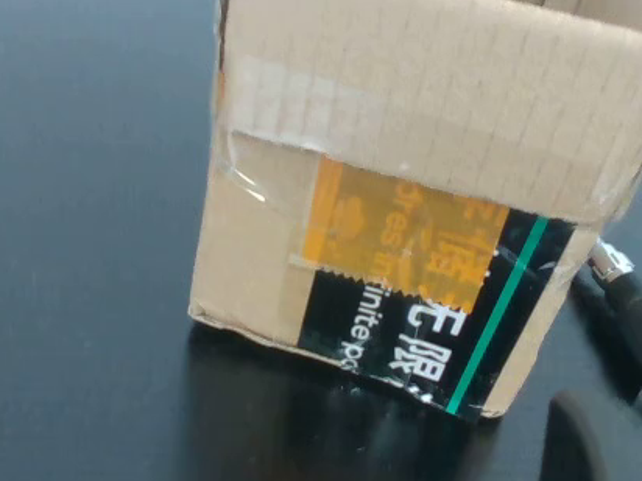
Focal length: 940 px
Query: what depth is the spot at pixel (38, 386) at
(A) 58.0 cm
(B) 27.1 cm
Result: B
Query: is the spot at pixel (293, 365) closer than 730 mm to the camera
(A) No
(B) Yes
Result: B
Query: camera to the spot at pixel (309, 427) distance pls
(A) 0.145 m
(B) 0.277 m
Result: B
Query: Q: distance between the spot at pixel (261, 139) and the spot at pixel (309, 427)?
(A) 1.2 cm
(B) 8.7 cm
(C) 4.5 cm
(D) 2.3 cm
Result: B
